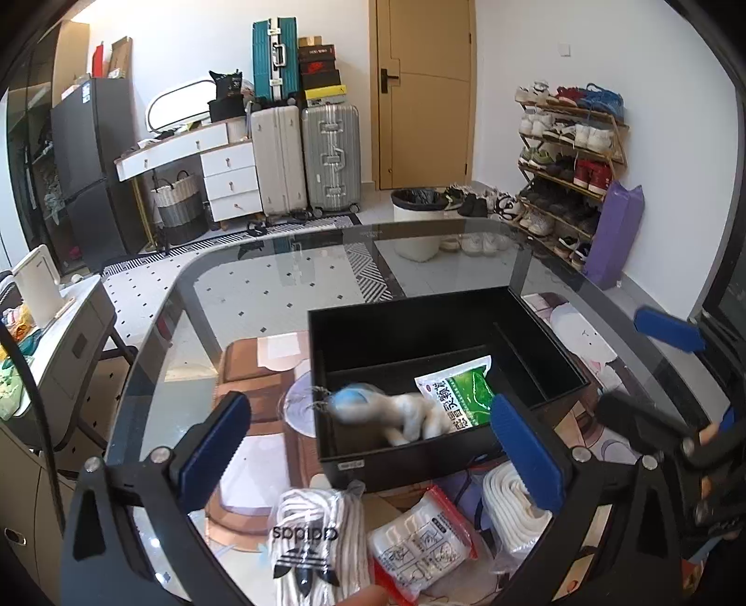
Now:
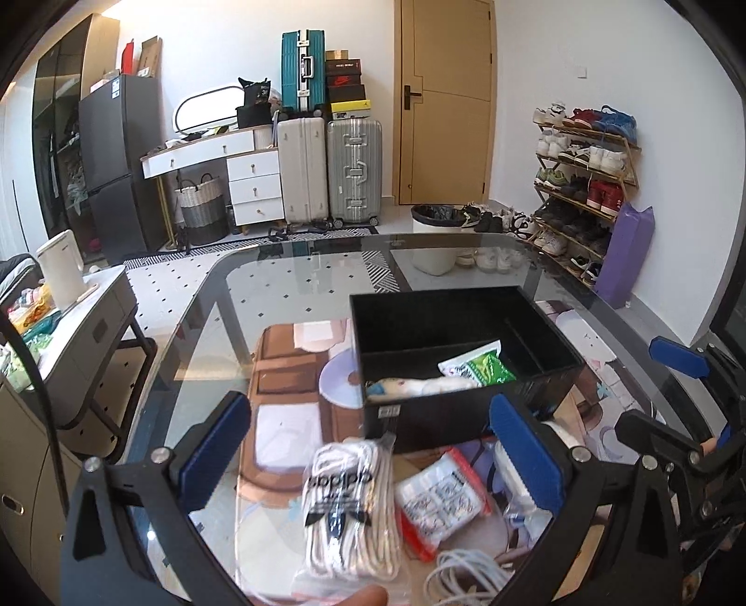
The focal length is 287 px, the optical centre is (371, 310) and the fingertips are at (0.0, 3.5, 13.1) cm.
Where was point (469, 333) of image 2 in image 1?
[452, 341]
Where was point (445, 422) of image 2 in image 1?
[424, 459]
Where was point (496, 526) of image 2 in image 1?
[484, 573]
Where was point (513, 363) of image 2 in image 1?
[503, 375]
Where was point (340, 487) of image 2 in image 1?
[305, 542]
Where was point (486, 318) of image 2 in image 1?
[472, 324]
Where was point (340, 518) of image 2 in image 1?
[307, 575]
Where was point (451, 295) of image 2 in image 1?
[429, 303]
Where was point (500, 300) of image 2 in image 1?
[488, 304]
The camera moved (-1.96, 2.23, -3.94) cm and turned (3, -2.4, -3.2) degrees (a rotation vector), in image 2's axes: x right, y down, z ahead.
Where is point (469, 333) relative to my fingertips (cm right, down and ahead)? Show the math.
Match in image 1: (452, 341)
Lens distortion: small
With the camera's turn undone = (452, 341) rotated by (-3, 2.4, 3.2) degrees = (463, 362)
Disparity in y = 362 - 333 = 29 px
Pixels from centre = 362 - 310 = 52 px
Depth = (focal length × move down - pixels from centre × move ahead) / disparity = (287 × 2.23 - 52 × (-3.94)) / 29 = (640.01 - (-204.88)) / 29 = 844.89 / 29 = 29.1 cm
Right of the camera ≈ 10.4 cm
Down from the camera ≈ 2.5 cm
From the fingertips = (right, down, depth) - fingertips = (10.4, 2.5, 29.1) - (0.0, 3.5, 13.1) = (10.4, -1.0, 16.0) cm
Is that point where the fingertips would close? no
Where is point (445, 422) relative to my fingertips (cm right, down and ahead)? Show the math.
Match in image 1: (424, 459)
Lens distortion: too large to triangulate
Estimated depth ≈ 17.9 cm
Right of the camera ≈ 5.0 cm
Down from the camera ≈ 7.6 cm
From the fingertips = (right, down, depth) - fingertips = (5.0, 7.6, 17.9) - (0.0, 3.5, 13.1) = (5.0, 4.1, 4.8) cm
Is that point where the fingertips would close? no
